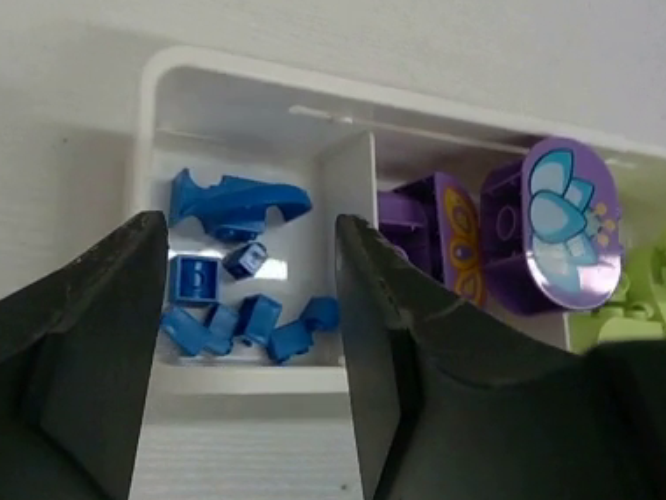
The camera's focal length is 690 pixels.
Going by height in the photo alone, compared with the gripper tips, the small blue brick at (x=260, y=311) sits lower.
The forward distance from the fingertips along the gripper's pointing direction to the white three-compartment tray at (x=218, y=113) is 7.7cm.
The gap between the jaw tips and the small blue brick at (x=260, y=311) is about 9.5cm.
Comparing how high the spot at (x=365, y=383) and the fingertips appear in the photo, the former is lower.
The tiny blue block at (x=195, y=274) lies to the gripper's left.
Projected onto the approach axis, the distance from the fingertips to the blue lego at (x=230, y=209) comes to 5.3cm.
